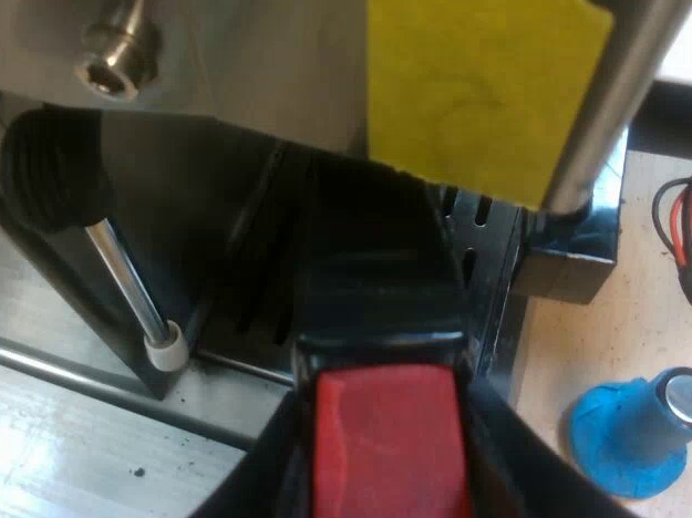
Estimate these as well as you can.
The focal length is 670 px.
Q: Quick one: depth of the handle at column 389, row 433?
A: 3.3 in.
Q: Taking depth into account, what's the distance between the handle at column 389, row 433 and the metal post at column 132, row 280?
A: 5.0 in.
Q: Guess how far the spot at pixel column 546, row 374 is from the lens.
A: 12.5 in.
Q: The table at column 585, row 348 vs the metal post at column 132, row 280, which is nearer the lens?
A: The metal post.
Q: If I'm looking through this camera, how far away is the slotted drip tray at column 482, row 234?
A: 11.4 in.
Q: I need the actual distance from the slotted drip tray at column 482, row 234 to the spot at pixel column 388, row 364, not the on-screen one.
A: 8.2 in.
Q: The blue tamper at column 634, row 433 is how far from the camera?
A: 10.3 in.
Q: From this vantage point, how far off is the spot at pixel column 210, row 54?
A: 3.7 in.
